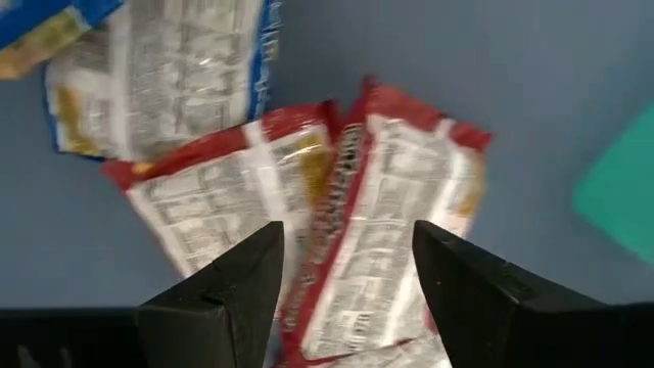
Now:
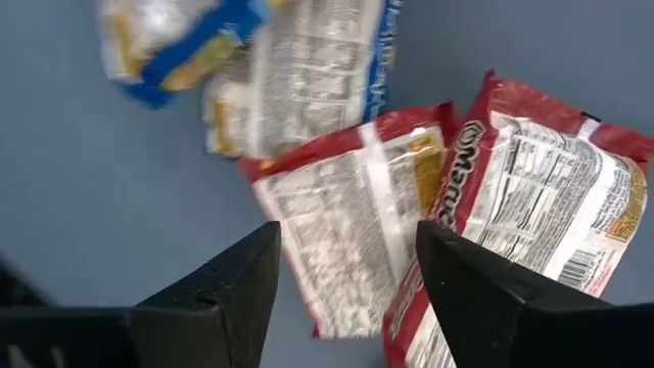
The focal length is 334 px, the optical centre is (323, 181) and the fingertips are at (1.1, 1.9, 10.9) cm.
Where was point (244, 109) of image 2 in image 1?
[105, 103]
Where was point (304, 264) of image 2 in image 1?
[191, 269]
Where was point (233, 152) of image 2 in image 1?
[94, 151]
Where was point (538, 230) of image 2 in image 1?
[407, 218]
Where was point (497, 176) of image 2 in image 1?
[376, 176]
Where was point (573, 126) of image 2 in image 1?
[434, 125]
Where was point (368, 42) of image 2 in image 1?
[249, 35]
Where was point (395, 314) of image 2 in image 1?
[291, 306]
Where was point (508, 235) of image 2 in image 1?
[385, 225]
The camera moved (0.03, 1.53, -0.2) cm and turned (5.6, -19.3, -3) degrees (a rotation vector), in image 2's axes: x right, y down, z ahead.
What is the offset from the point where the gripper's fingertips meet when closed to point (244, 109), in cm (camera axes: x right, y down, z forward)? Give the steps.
Match in image 1: (105, 103)
Lens distortion: small
With the camera's turn undone = (105, 103) rotated by (-5.6, 19.3, 3) degrees = (246, 138)
Shift in y = 138 − 109 = 29 px
Pixels from centre = 138 − 181 = -43 px
Depth = (focal length × move down − pixels from centre × move ahead) ÷ shift = (334 × 1.53 − (-43) × (-0.2)) ÷ 29 = (511.02 − 8.6) ÷ 29 = 502.42 ÷ 29 = 17.3 cm
Right of the camera = (x − centre x) × depth ÷ focal length = (244 − 323) × 17.3 ÷ 334 = -4.1 cm
Down from the camera = (y − centre y) × depth ÷ focal length = (109 − 181) × 17.3 ÷ 334 = -3.7 cm
From the fingertips = (right, down, depth) − fingertips = (-4.1, -3.7, 17.3) − (1.1, 1.9, 10.9) = (-5.2, -5.6, 6.4) cm
Between the fingers? no
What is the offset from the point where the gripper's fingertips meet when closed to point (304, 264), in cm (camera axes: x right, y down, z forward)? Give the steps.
Match in image 1: (191, 269)
Lens distortion: small
With the camera's turn undone = (191, 269) rotated by (-5.6, 19.3, 3) degrees = (303, 293)
Shift in y = 293 − 264 = 29 px
Pixels from centre = 293 − 181 = 112 px
Depth = (focal length × move down − pixels from centre × move ahead) ÷ shift = (334 × 1.53 − 112 × (-0.2)) ÷ 29 = (511.02 − (-22.4)) ÷ 29 = 533.42 ÷ 29 = 18.4 cm
Right of the camera = (x − centre x) × depth ÷ focal length = (304 − 323) × 18.4 ÷ 334 = -1.0 cm
Down from the camera = (y − centre y) × depth ÷ focal length = (264 − 181) × 18.4 ÷ 334 = 4.6 cm
From the fingertips = (right, down, depth) − fingertips = (-1.0, 4.6, 18.4) − (1.1, 1.9, 10.9) = (-2.1, 2.7, 7.5) cm
Between the fingers? no
